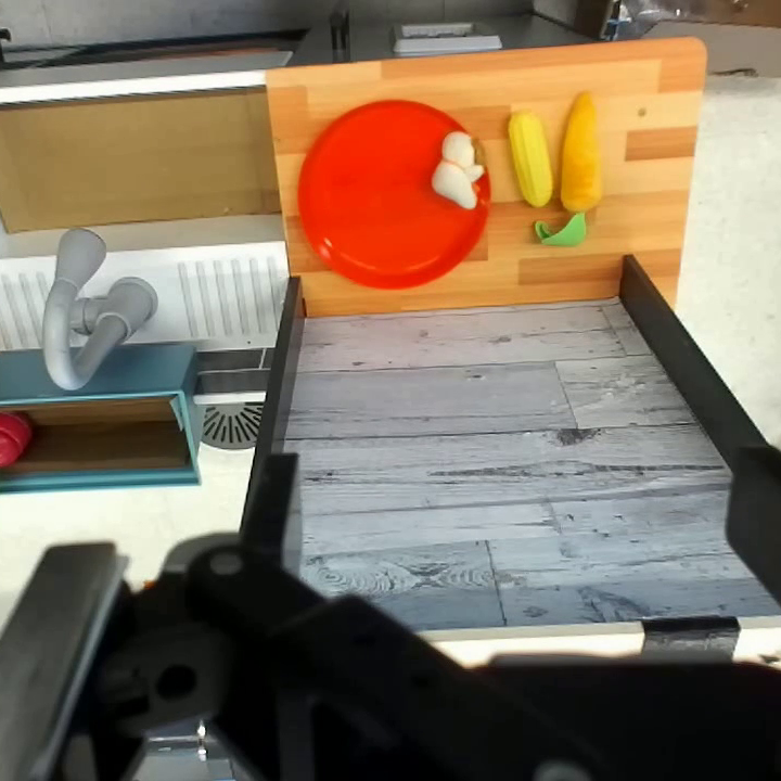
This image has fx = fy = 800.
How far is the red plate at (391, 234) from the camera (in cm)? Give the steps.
Real span ~ 17.3 cm
Opposite edges: (348, 112), (434, 279)
Apparent span = sqrt((434 - 348)**2 + (279 - 112)**2) = 188 px
Distance from the camera = focal length * real span / apparent span = 800 * 17.3 / 188 = 73.6 cm
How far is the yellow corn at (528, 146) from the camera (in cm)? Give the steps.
Real span ~ 8.5 cm
Opposite edges: (522, 110), (540, 206)
Apparent span = sqrt((540 - 522)**2 + (206 - 110)**2) = 98 px
Distance from the camera = focal length * real span / apparent span = 800 * 8.5 / 98 = 69.4 cm
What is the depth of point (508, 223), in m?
0.755
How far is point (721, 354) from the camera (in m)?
1.416
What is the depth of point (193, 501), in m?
1.508
